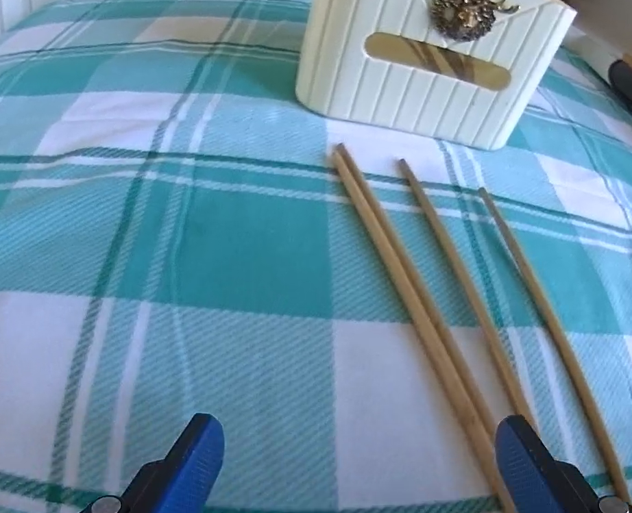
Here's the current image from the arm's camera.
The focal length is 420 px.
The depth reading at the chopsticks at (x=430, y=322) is 172 mm.
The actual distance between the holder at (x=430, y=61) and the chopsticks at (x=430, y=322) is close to 164 mm.
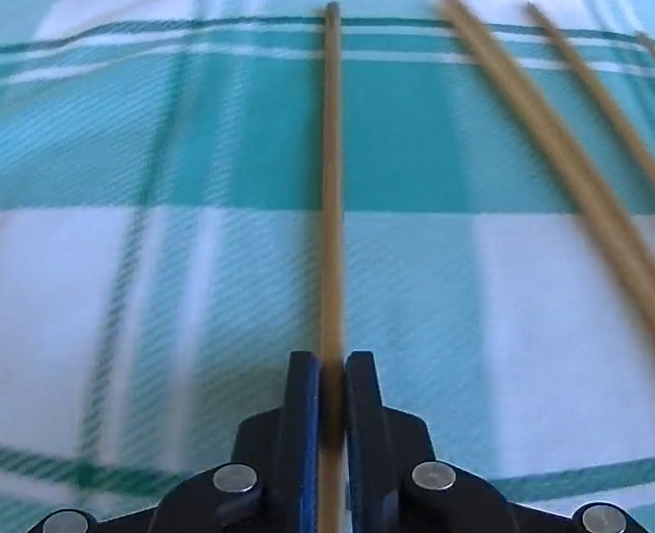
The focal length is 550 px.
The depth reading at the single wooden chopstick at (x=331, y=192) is 157 mm.
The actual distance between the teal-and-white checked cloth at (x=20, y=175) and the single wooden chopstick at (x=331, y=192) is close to 107 mm.
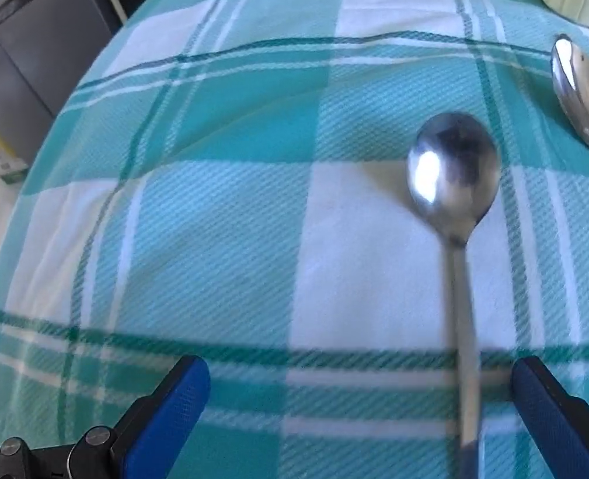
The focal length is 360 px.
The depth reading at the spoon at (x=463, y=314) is 109 mm.
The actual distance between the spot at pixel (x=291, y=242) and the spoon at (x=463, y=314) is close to 66 mm.
